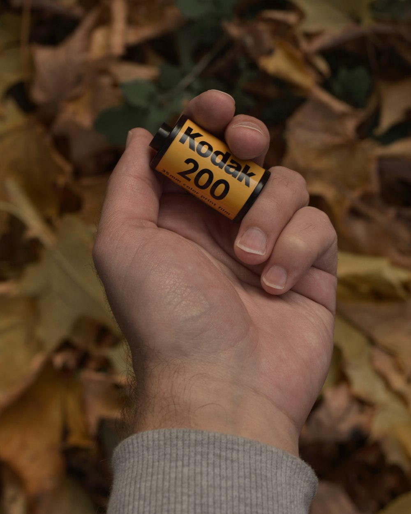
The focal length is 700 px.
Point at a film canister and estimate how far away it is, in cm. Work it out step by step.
Position in the image: (207, 167)
Opposite edges: (156, 133), (255, 200)
Span in the image = √((255 - 156)² + (200 - 133)²) = 120 px
Real span ≈ 4.8 cm
Distance = focal length · real span / span in the image = 700 · 4.8 / 120 = 28.0 cm
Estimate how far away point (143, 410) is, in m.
0.265
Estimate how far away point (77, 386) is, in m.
0.393
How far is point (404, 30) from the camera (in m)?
0.383
